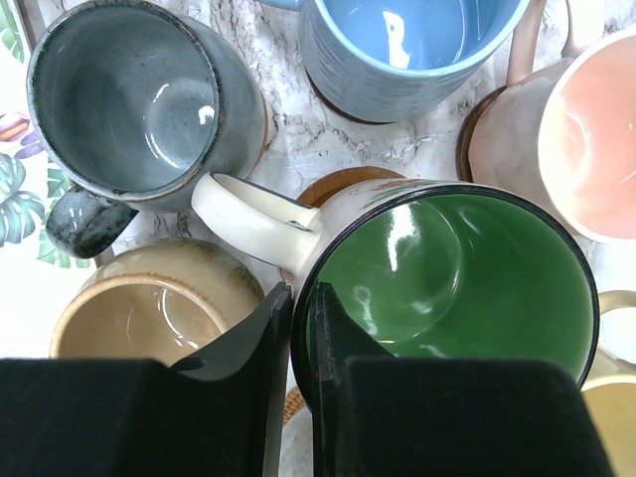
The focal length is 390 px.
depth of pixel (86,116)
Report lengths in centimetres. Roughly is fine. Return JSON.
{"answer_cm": 18}
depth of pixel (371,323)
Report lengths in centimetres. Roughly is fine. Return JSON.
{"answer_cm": 20}
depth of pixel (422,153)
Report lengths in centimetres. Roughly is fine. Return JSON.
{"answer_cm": 25}
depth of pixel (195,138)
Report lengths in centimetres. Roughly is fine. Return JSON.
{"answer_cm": 24}
